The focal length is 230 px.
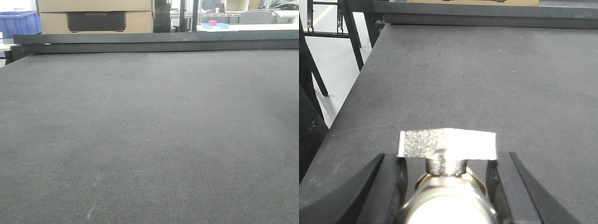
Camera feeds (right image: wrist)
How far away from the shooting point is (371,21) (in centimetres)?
109.2

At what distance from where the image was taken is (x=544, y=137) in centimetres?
45.4

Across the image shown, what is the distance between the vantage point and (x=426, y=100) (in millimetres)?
538

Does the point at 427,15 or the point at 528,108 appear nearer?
the point at 528,108

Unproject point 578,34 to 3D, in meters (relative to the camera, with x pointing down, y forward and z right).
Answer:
(-0.228, 0.788, 0.460)

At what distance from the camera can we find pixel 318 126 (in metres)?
0.45

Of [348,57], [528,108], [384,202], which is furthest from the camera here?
[348,57]

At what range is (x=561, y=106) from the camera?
52.3 centimetres

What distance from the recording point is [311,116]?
429mm

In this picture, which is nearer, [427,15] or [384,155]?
[384,155]

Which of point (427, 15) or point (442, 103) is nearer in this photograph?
point (442, 103)

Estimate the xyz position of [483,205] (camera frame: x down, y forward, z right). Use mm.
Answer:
(37, 84, 15)

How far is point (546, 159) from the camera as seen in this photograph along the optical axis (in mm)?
414

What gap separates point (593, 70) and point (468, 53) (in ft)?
1.14

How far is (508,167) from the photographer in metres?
0.10

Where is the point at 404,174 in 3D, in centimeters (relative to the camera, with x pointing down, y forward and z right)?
(3.2, 10.3, -1.7)

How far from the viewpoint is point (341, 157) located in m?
0.42

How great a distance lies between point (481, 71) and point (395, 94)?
24.1 centimetres

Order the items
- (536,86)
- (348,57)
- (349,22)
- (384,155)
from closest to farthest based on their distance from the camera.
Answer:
(384,155) < (536,86) < (349,22) < (348,57)

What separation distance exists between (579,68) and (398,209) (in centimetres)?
70.0

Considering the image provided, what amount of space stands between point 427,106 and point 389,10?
46.9 cm

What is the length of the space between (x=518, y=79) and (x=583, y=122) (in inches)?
7.28
